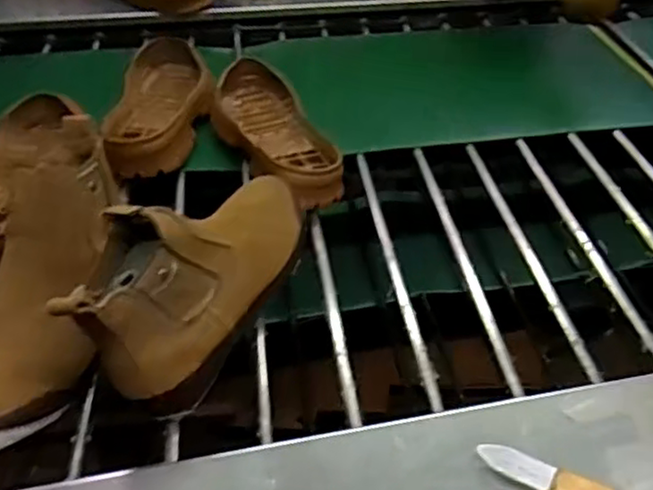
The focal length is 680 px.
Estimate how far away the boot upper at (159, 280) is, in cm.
57.4
